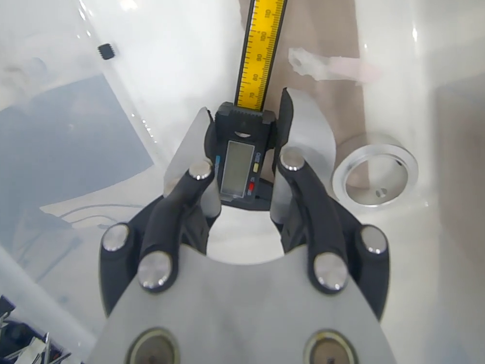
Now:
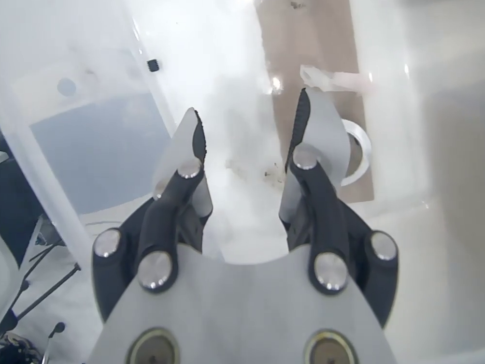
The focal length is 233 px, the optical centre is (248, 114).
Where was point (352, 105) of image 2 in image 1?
[350, 95]
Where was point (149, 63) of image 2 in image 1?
[100, 48]
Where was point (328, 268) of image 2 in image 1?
on the gripper
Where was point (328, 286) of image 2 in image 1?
on the gripper
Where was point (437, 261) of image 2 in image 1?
[431, 254]
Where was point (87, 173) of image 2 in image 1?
[49, 176]
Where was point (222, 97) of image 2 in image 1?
[195, 89]
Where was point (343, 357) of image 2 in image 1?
on the gripper
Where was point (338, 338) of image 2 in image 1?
on the gripper
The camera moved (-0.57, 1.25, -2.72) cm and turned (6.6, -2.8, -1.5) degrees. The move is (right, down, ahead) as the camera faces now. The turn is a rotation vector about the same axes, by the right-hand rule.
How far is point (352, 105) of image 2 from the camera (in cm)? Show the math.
Same point in image 1: (350, 95)
Lens distortion: small
Without the rotation = (350, 95) rotated by (-6.6, 2.8, 1.5) degrees = (364, 125)
Parallax in y = 125 - 105 = 20 px
Pixels from centre = 125 - 114 = 11 px
Depth = (focal length * move down - pixels from centre * move ahead) / parallax = (233 * 1.25 - 11 * (-2.72)) / 20 = (291.25 - (-29.92)) / 20 = 321.17 / 20 = 16.1 cm
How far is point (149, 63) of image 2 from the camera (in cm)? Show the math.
Same point in image 1: (100, 48)
Lens distortion: too large to triangulate
Depth by eye ~ 16.3 cm
